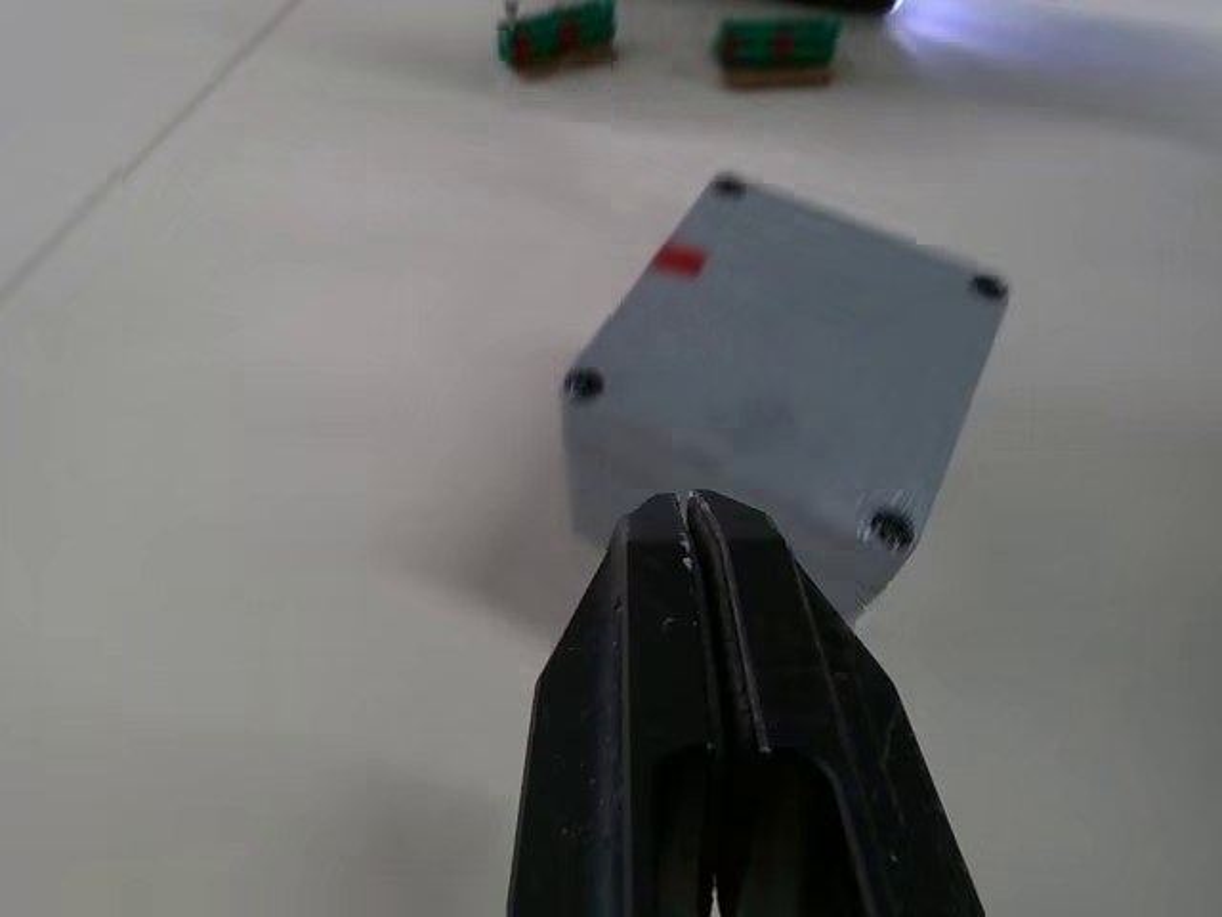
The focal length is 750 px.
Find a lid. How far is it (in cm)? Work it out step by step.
Location: (795, 375)
Endpoints: (597, 334), (948, 464)
Size in pixels = sqrt((948 - 597)**2 + (464 - 334)**2) = 374 px
Real size ~ 7.0 cm
Depth = focal length * real size / size in pixels = 750 * 7.0 / 374 = 14.0 cm
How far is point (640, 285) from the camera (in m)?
0.158
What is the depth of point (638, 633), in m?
0.064
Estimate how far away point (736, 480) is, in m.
0.131
